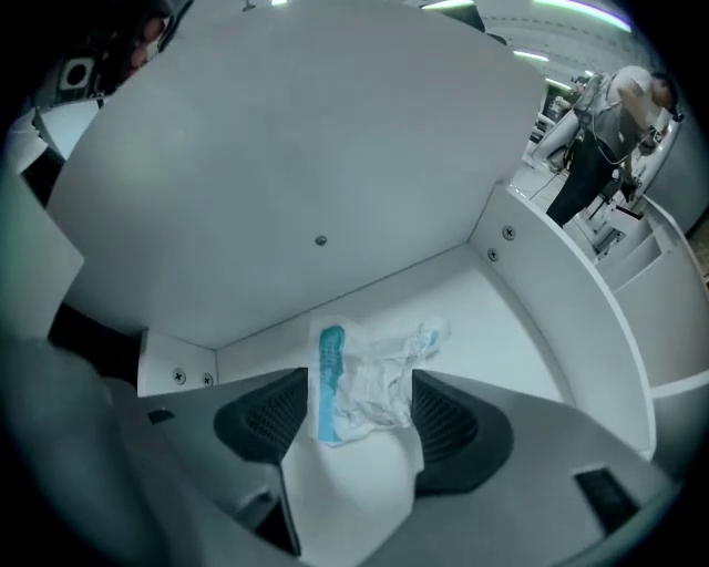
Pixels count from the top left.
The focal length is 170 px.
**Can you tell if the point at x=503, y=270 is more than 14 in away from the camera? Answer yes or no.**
No

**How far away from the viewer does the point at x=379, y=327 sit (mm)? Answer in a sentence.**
The point at x=379, y=327 lies at roughly 166 mm from the camera.

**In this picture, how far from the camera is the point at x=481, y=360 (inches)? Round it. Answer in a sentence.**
The point at x=481, y=360 is at a depth of 5 in.

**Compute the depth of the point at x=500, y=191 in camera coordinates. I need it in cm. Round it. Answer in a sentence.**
The depth of the point at x=500, y=191 is 12 cm.

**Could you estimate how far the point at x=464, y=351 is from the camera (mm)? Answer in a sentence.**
The point at x=464, y=351 has a depth from the camera of 141 mm.

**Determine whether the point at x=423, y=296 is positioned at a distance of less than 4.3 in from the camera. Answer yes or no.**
No

